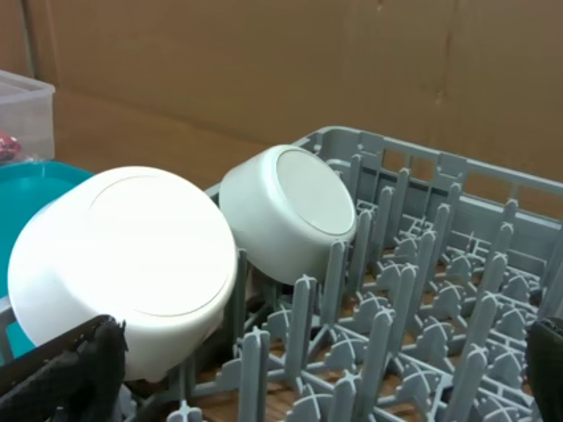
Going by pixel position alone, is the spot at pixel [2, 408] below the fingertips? yes
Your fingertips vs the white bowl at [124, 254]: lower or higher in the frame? lower
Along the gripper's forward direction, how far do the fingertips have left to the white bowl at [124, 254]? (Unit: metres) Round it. 0.11
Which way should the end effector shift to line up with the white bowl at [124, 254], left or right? left
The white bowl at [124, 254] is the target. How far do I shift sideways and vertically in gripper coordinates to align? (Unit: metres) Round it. left 0.10 and down 0.05
